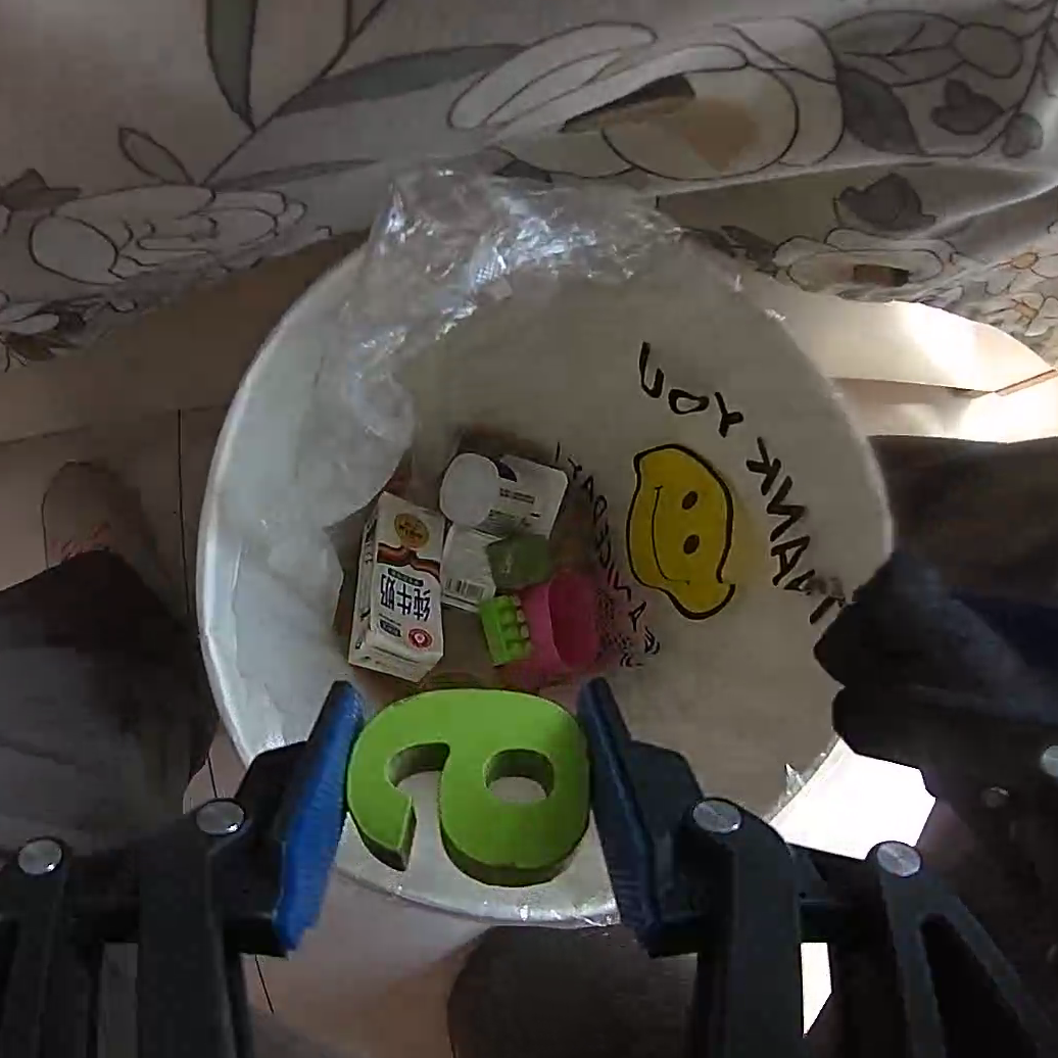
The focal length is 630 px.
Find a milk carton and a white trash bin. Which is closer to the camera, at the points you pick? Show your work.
Milk carton: at (401, 597), depth ≈ 36.6 cm
White trash bin: at (824, 398), depth ≈ 20.5 cm
Compare the depths: 20.5 < 36.6
Answer: white trash bin
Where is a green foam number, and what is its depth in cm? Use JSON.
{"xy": [468, 802], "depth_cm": 9.7}
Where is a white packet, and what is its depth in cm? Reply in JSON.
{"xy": [497, 521], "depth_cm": 40.4}
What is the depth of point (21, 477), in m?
0.389
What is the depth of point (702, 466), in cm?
28.9
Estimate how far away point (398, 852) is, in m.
0.093
